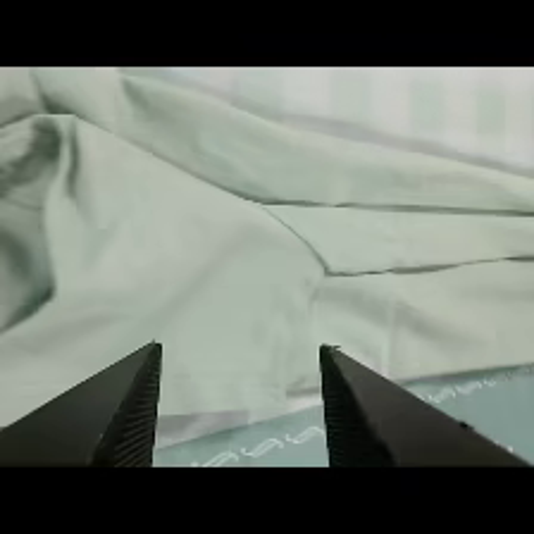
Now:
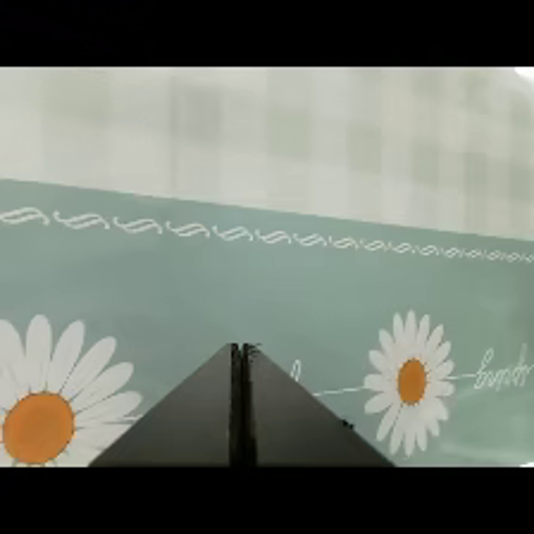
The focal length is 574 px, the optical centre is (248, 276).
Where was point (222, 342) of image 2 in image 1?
out of view
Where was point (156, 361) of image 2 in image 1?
out of view
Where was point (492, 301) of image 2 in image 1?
out of view
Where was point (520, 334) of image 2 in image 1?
out of view
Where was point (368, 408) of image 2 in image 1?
out of view
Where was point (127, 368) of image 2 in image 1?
out of view
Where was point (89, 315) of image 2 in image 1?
out of view
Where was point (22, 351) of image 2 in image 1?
out of view
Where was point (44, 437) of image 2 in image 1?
out of view
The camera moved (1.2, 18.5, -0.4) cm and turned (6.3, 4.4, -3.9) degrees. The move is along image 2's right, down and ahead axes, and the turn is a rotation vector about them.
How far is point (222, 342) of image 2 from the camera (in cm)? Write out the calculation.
Match in image 1: out of view, so can't triangulate
Depth by eye ≈ 37.7 cm
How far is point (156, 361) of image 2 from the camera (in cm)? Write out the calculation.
Match in image 1: out of view, so can't triangulate
Depth by eye ≈ 34.8 cm
